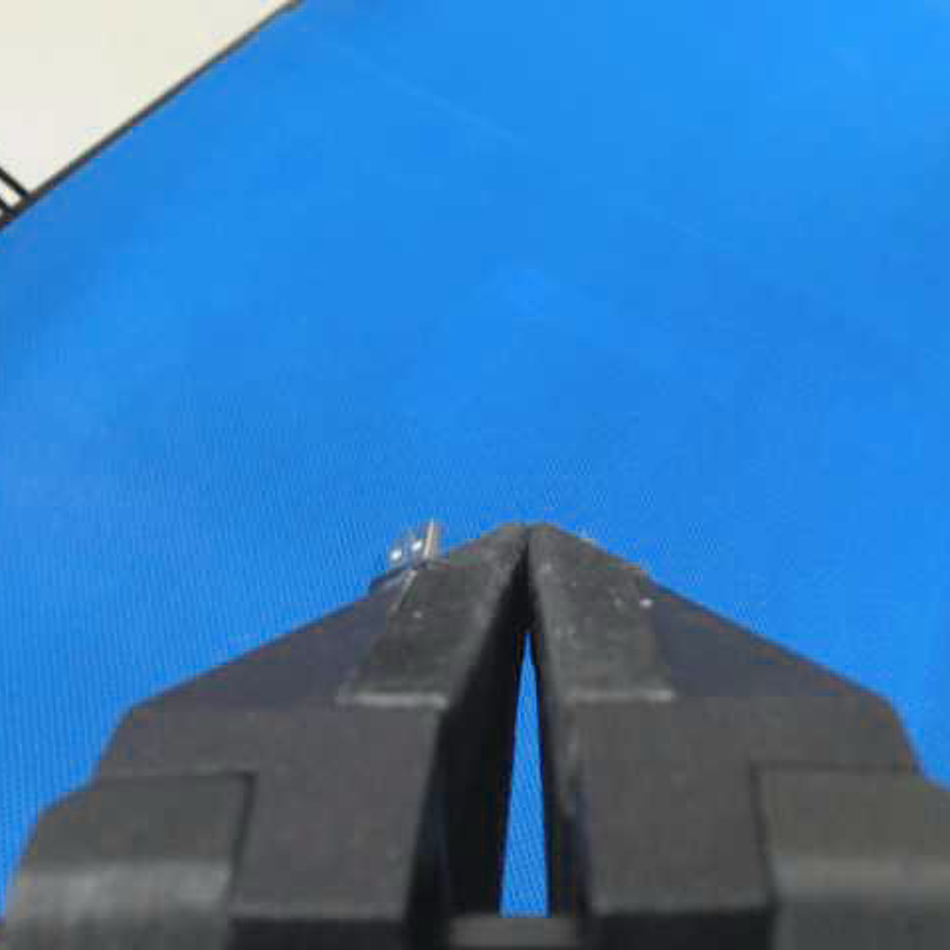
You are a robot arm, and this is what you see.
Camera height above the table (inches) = 8.6
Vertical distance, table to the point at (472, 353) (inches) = 0.0
